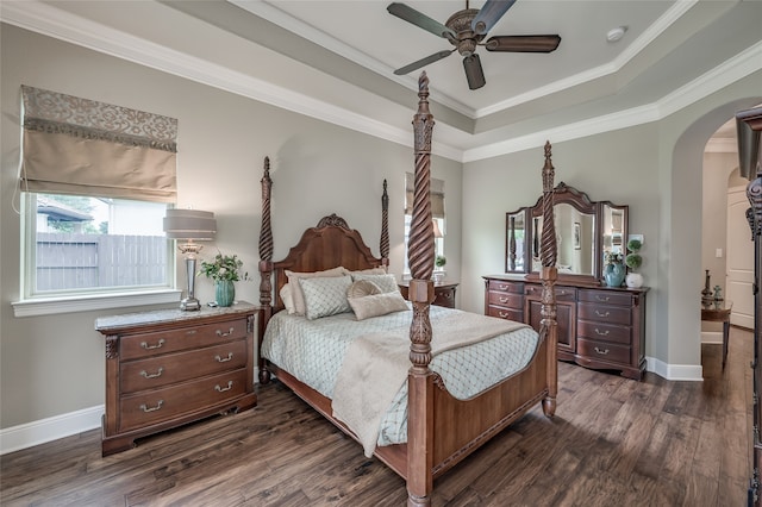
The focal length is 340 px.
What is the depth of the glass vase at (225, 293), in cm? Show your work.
Endpoints: (225, 279), (225, 307)
Real size ≈ 23.5 cm
Apparent size = 307 - 279 = 28 px
Distance from the camera = focal length × real size / apparent size = 340 × 23.5 / 28 = 285.4 cm
